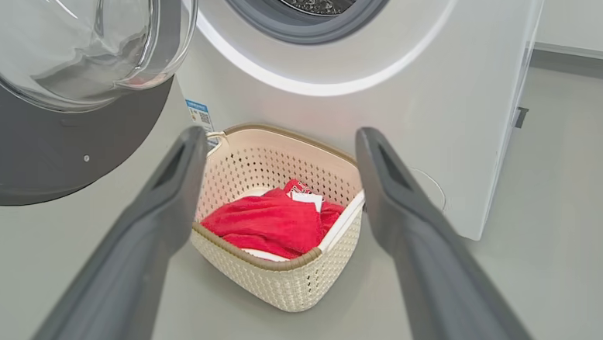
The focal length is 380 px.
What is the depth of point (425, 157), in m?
0.534
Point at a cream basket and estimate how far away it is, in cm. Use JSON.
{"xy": [261, 155], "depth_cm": 69.3}
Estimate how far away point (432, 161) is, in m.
0.531
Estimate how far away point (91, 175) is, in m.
0.417
